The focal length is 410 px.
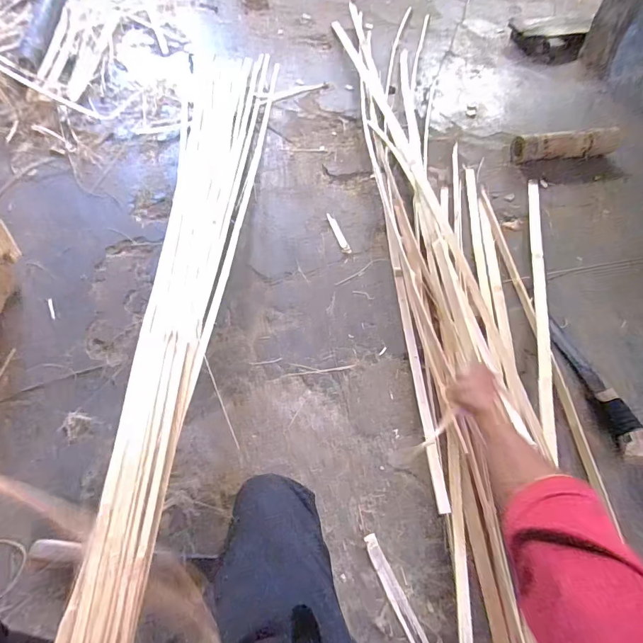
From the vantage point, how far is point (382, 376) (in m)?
0.866

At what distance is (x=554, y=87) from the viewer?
1403 millimetres

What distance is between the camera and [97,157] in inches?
45.50

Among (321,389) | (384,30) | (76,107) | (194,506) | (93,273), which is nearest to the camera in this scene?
(194,506)

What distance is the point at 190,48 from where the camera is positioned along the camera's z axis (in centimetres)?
148.8

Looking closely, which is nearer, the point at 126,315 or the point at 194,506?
the point at 194,506

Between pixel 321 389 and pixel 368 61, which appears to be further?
pixel 368 61

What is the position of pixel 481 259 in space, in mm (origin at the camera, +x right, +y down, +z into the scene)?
(397, -153, 1023)

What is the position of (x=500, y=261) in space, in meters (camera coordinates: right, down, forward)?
(0.443, -0.148, 1.024)

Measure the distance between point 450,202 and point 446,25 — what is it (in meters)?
0.975

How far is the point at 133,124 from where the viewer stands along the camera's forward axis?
1225 mm

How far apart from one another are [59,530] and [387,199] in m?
1.005

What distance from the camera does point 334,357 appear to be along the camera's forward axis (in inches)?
34.65

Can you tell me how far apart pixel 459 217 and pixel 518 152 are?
1.026ft

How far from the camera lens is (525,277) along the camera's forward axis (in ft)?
3.238

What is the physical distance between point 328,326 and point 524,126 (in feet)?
3.174

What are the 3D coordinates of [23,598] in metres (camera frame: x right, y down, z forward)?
(-0.454, 0.422, 0.629)

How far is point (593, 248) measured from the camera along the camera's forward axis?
107.2cm

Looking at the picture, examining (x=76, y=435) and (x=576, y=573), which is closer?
(x=576, y=573)

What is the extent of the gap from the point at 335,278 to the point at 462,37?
1259 mm

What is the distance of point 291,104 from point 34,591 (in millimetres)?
1363

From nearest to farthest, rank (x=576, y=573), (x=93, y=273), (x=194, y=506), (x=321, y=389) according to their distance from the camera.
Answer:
(x=576, y=573), (x=194, y=506), (x=321, y=389), (x=93, y=273)

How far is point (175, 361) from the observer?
2.136 feet
